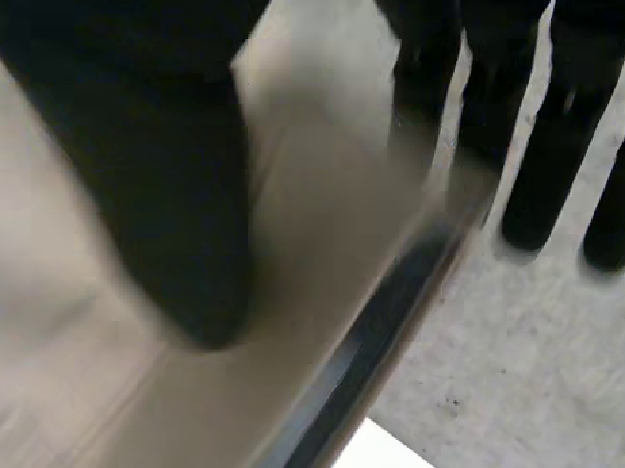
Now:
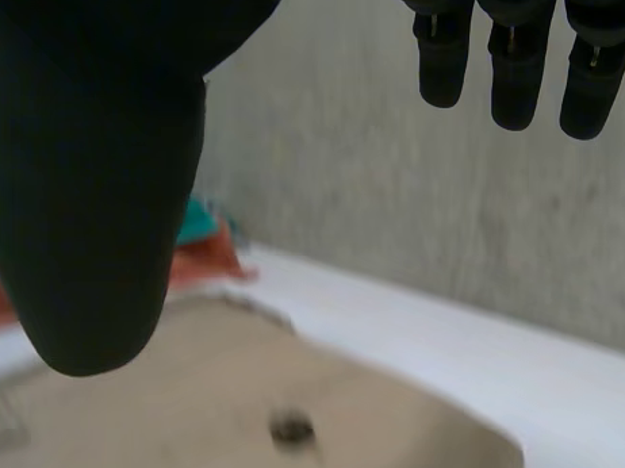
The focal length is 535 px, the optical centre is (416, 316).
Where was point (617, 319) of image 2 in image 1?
[426, 423]
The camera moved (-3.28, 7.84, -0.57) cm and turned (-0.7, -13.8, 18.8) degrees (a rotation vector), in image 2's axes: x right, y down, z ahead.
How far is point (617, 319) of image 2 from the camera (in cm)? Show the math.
In image 1: (426, 423)
Lens distortion: small
With the camera's turn undone = (426, 423) rotated by (0.7, 13.8, -18.8) degrees = (590, 390)
Shift in y = 390 - 319 = 71 px
Pixels from centre = 390 - 316 = 74 px
Depth = (focal length * move down - pixels from centre * move ahead) / shift = (535 * 7.84 - 74 * (-0.57)) / 71 = (4194.4 - (-42.18)) / 71 = 4236.58 / 71 = 59.7 cm
